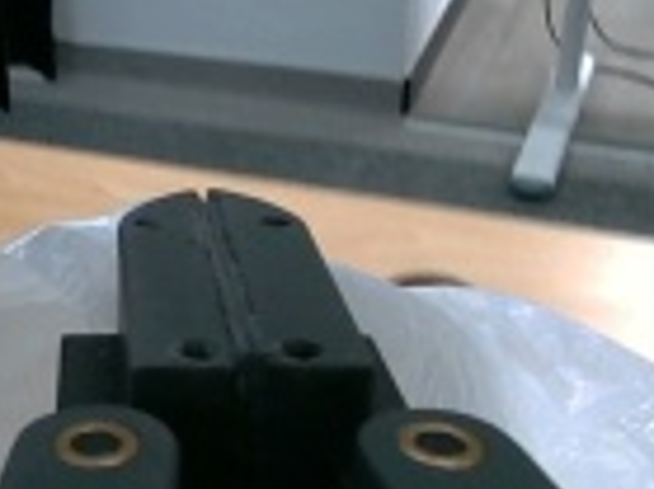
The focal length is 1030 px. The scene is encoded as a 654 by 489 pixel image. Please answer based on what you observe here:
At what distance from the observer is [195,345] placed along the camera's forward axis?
0.282 ft

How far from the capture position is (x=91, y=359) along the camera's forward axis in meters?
0.095

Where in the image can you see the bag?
(581, 434)

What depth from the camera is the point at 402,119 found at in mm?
1960

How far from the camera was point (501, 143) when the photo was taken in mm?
1884

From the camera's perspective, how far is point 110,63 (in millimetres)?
2111

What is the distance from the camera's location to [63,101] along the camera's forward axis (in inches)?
80.27

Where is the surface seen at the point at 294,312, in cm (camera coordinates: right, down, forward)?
(-0.3, 0.6, 9.1)

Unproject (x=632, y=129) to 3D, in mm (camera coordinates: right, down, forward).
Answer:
(519, -204, 1935)

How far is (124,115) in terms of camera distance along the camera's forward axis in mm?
1998

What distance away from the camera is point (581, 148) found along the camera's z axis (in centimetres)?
186.3
